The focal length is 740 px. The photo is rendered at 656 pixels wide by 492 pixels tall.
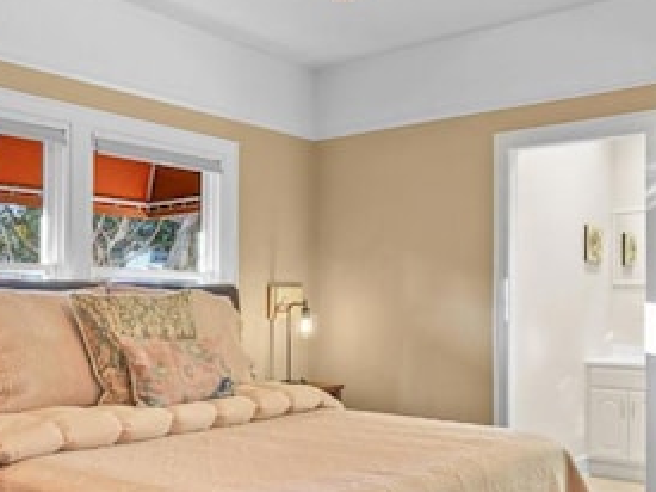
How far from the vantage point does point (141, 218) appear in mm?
4285

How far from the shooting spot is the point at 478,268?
416 centimetres

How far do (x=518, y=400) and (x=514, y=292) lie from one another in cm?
72

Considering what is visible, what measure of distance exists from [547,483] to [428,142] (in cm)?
240

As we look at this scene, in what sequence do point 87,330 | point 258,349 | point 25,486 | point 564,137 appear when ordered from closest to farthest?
point 25,486
point 87,330
point 564,137
point 258,349

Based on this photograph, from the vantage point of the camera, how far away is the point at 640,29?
3483 millimetres

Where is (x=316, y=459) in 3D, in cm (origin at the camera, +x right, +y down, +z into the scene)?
(-2, 66, 233)

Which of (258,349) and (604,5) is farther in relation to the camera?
(258,349)

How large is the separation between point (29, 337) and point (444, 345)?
7.29 ft

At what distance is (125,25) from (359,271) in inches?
74.5

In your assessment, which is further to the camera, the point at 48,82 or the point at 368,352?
the point at 368,352

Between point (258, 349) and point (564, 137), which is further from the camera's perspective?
point (258, 349)

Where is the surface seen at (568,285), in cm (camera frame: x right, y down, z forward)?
(169, 27, 499)

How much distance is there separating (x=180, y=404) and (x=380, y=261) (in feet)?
6.41

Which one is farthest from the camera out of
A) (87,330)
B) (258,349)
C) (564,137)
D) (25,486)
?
(258,349)

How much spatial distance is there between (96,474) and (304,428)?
34.1 inches

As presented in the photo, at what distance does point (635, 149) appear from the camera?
5.26 metres

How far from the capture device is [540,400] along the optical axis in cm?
472

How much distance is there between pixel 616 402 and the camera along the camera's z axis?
489 centimetres

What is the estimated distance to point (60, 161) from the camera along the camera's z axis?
3.85m

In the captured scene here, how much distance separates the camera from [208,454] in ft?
8.00

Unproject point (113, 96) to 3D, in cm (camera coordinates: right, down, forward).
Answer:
(-104, -75, 404)

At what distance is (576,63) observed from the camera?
3.74 meters
